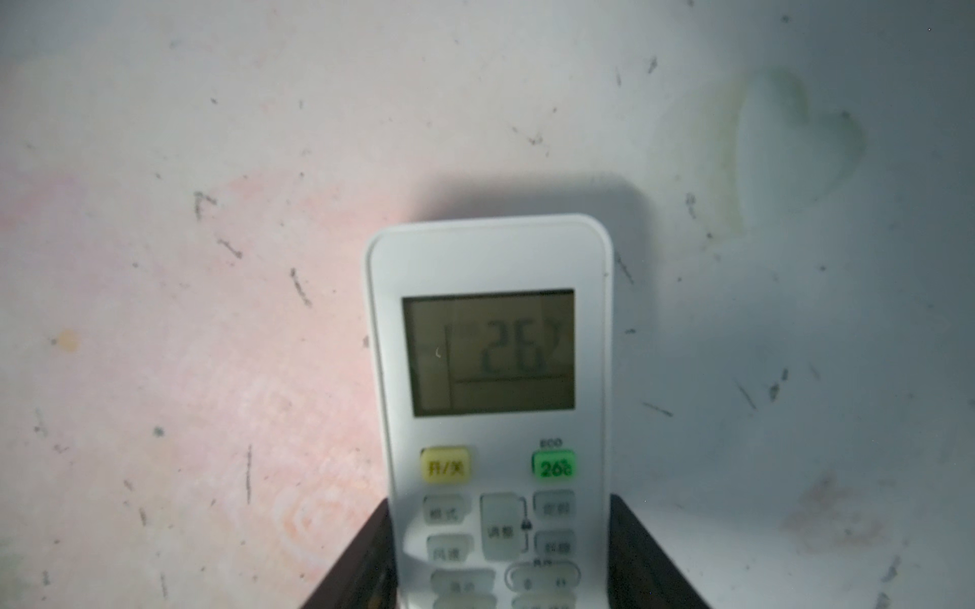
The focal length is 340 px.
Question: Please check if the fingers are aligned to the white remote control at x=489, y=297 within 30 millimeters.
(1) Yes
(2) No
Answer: (2) No

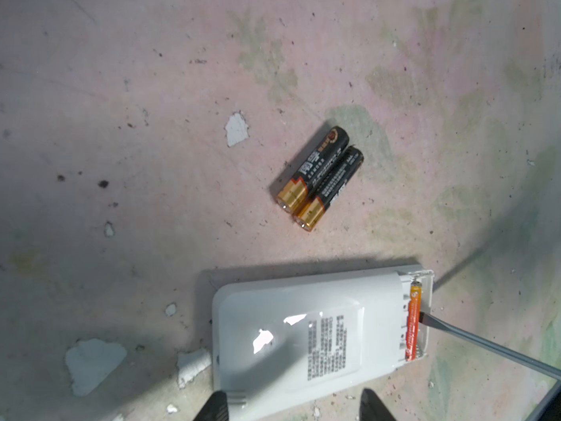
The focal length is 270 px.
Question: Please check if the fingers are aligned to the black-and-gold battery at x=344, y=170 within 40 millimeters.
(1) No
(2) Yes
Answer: (1) No

